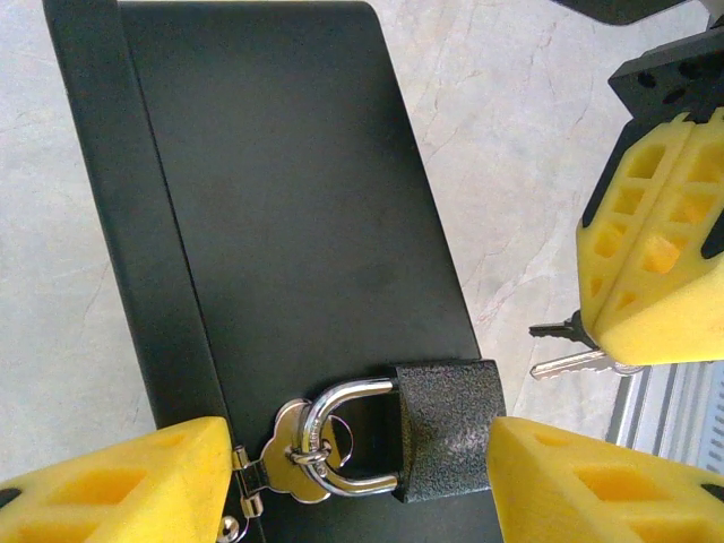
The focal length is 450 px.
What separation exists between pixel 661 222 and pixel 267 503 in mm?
119

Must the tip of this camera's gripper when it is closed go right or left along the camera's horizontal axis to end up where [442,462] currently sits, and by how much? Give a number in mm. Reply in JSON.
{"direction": "right", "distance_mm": 20}

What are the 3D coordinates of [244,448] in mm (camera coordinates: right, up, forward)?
(-25, -39, 99)

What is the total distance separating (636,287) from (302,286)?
0.09 meters

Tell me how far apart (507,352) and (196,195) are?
28.9 centimetres

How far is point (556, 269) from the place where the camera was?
36.4 centimetres

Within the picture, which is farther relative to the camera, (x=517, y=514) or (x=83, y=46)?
(x=83, y=46)

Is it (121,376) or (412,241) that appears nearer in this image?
(412,241)

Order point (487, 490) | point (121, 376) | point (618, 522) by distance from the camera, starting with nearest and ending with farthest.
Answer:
point (618, 522), point (487, 490), point (121, 376)

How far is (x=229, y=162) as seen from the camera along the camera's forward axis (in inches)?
4.28

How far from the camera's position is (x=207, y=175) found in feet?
0.35

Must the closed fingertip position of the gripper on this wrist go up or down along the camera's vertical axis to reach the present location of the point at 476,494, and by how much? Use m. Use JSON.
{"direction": "down", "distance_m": 0.025}

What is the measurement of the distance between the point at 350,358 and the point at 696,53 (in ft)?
0.42

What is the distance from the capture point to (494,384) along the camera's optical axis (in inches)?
4.47

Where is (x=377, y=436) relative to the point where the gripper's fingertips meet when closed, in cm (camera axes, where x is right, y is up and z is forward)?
(0.5, -0.6, 1.8)

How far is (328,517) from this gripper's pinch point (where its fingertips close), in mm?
27

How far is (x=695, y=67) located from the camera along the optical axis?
12.6 cm

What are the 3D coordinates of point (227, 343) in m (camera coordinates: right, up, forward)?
(-0.029, -0.016, 0.102)

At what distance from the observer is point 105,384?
0.800 ft

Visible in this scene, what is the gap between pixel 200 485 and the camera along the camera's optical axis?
3.04 inches

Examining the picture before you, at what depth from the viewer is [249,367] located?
103mm

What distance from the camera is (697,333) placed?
0.11 metres

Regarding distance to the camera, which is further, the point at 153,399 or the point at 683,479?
the point at 153,399

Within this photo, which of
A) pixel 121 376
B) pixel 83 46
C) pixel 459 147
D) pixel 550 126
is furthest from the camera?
pixel 550 126

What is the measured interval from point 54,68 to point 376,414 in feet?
0.92

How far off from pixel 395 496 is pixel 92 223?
232 millimetres

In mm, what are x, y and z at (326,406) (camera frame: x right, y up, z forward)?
(-7, -31, 103)
